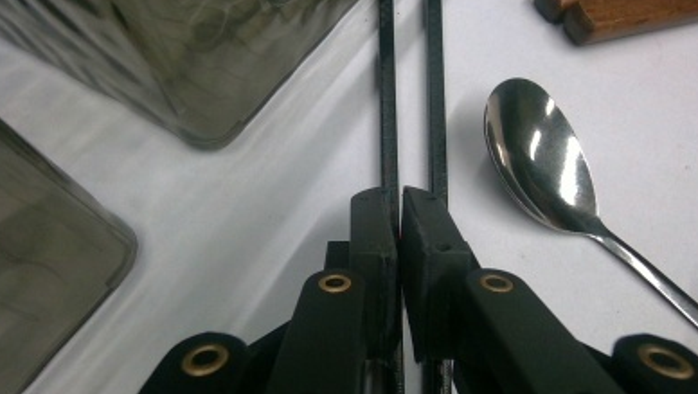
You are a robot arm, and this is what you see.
depth of the spoon at (538, 155)
Report lengths in centimetres. Tell me briefly. -> Around 11.0 cm.
What's the distance to the surface at (31, 274) from the camera position, in centimetres? Answer in a sentence. -> It's about 7.8 cm away.
Give the depth of the surface at (107, 83) relative to the camera. Report lengths in centimetres. Answer in a sentence. -> I'd estimate 11.8 cm.
Work out how far the surface at (146, 13) is from the camera's viewpoint. Report lengths in centimetres. Answer in a sentence. -> The camera is 7.8 cm from the surface at (146, 13).
How far are the surface at (547, 56) and the spoon at (538, 155) from each other, in centimetres? Tell me briefly. -> Approximately 6.3 cm.
In terms of distance from the camera, by what margin does the surface at (53, 152) exceed the surface at (26, 331), in centimetres? Tell me briefly. -> About 3.7 cm further away.
Is the surface at (301, 135) less than 30 cm from the camera? Reply YES or NO. -> YES.
